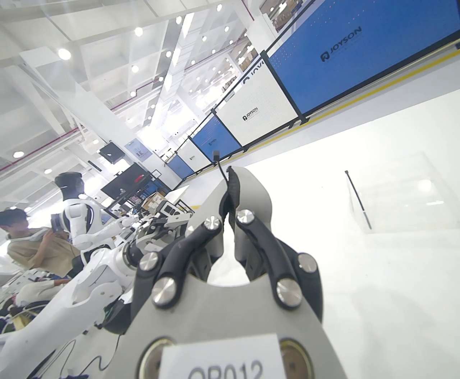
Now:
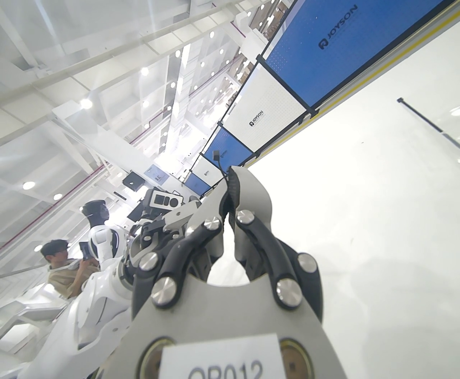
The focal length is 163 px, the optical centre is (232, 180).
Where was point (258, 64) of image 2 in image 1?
[261, 59]
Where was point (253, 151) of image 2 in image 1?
[242, 145]
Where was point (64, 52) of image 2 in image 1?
out of view
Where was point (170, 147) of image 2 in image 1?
[157, 122]
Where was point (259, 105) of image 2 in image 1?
[255, 101]
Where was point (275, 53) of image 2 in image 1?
[279, 54]
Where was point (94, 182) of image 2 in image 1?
[64, 145]
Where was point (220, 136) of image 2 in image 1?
[212, 123]
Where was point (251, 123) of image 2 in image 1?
[244, 117]
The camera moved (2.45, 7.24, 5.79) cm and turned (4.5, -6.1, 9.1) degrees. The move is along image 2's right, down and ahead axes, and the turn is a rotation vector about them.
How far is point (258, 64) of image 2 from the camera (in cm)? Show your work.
Match in image 1: (261, 59)
Lens distortion: small
Corrected for the turn = (261, 59) rotated by (-4.5, 6.1, -9.1) degrees = (259, 72)
Parallax in y = 72 - 64 = 8 px, too small to triangulate
Depth ≈ 210.6 cm
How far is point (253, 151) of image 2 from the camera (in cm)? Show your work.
Match in image 1: (242, 145)
Lens distortion: small
Corrected for the turn = (242, 145) rotated by (-4.5, 6.1, -9.1) degrees = (255, 155)
Parallax in y = 155 - 151 = 4 px, too small to triangulate
Depth ≈ 330.1 cm
